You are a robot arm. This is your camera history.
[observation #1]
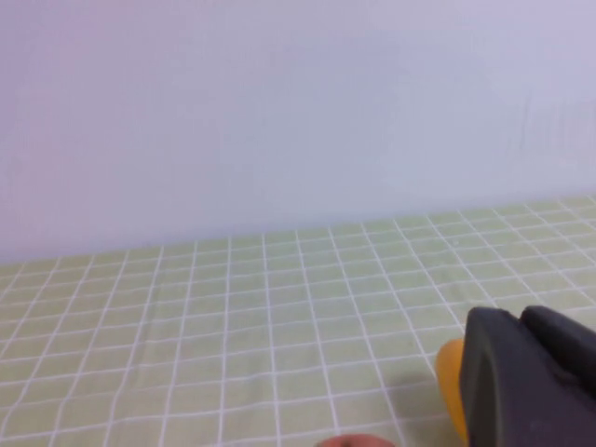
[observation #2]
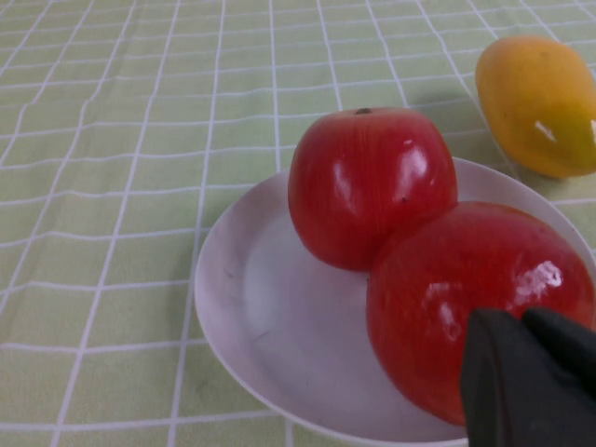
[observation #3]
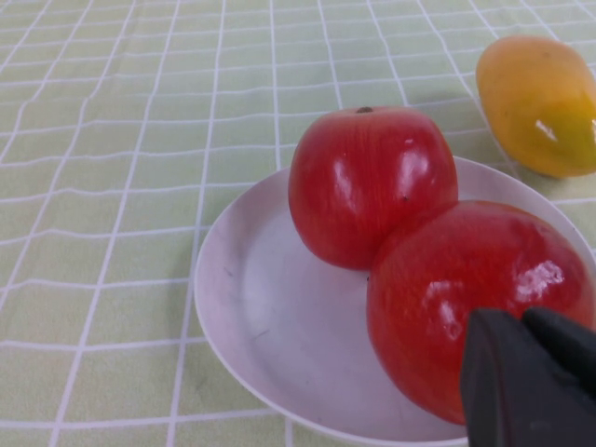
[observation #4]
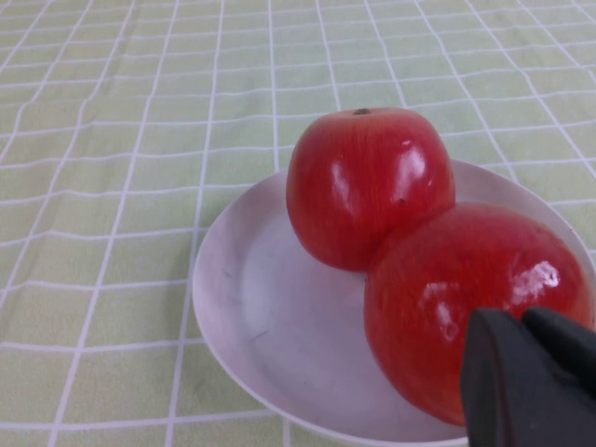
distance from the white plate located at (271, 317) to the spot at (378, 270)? Around 80 millimetres.
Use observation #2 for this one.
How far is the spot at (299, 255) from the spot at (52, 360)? Best guess: 130 millimetres.
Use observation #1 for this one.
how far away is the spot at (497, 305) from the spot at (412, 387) I get 162 millimetres.
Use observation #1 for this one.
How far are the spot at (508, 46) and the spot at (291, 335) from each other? 471 millimetres
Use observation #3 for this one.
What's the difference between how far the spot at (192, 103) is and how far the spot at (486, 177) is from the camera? By about 124 millimetres.
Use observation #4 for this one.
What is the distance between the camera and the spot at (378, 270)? I'd say 209 millimetres.
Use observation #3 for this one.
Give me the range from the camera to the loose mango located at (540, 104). It's about 307 millimetres away.
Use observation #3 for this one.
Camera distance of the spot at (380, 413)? Its depth is about 229 millimetres.
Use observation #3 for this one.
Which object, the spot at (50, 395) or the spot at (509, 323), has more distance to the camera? It would be the spot at (50, 395).
